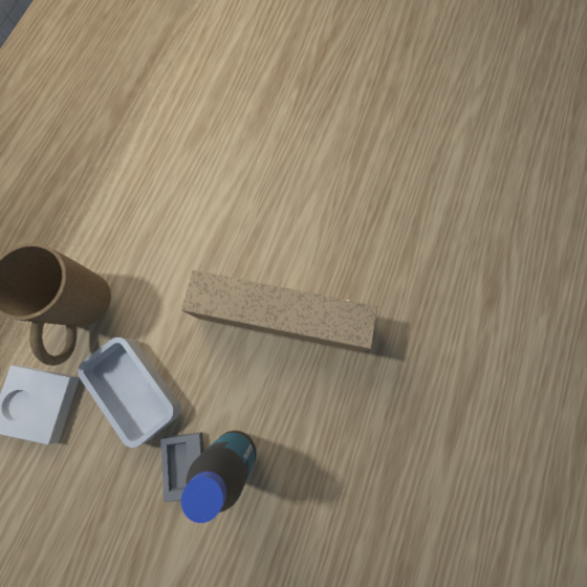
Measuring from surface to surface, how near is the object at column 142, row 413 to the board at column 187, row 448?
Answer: 0.8 centimetres
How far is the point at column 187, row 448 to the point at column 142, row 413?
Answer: 6.4 centimetres
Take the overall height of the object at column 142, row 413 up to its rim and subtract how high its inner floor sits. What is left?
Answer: 1.9 centimetres
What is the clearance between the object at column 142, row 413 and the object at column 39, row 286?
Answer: 1.2 centimetres
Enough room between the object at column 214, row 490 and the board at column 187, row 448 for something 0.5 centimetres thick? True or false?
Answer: true
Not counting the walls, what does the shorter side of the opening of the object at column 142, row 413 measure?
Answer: 4.9 centimetres
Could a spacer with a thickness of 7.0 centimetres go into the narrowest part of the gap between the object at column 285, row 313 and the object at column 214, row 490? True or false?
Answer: true
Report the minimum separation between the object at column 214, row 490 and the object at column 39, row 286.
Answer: 17.5 centimetres
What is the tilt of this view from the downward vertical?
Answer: 12°
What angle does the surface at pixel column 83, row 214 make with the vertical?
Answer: 90°
